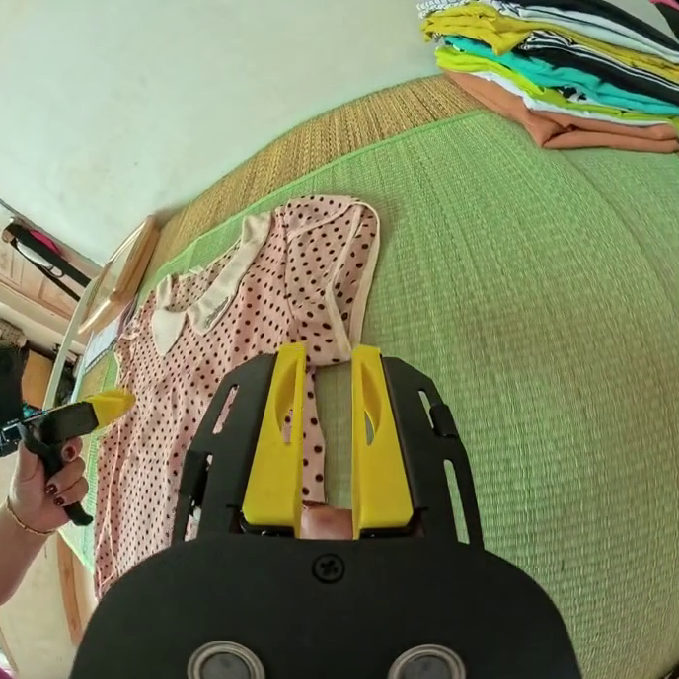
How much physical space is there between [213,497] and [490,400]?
0.649 feet

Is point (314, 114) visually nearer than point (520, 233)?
No

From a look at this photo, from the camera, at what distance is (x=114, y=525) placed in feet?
1.04

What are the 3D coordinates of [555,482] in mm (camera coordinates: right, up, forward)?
(152, -96, 142)

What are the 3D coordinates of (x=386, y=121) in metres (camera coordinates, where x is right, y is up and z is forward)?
(0.093, 0.414, 0.432)

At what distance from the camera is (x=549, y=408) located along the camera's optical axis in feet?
0.54

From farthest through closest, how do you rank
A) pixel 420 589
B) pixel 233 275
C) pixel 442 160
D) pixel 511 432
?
pixel 233 275
pixel 442 160
pixel 511 432
pixel 420 589

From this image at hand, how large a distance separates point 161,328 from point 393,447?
54.3 cm

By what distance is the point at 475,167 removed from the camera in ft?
0.96

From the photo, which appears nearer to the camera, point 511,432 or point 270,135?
point 511,432

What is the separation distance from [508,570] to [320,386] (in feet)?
0.76

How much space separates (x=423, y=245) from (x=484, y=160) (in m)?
0.17

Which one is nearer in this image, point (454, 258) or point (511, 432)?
point (511, 432)

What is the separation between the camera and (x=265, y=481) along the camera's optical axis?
6.4 centimetres

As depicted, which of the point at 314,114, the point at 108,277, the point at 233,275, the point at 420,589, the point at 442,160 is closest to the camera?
the point at 420,589

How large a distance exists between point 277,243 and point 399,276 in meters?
0.21

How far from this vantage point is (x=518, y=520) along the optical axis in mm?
142

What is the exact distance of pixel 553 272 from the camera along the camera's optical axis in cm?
20.2

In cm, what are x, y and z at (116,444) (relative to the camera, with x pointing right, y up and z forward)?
(-44.8, -20.7, 41.8)

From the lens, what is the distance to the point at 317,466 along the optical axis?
0.22 metres

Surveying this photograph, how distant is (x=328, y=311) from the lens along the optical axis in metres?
0.28

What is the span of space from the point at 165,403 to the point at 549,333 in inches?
18.90

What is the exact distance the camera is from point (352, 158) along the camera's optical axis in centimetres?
41.4
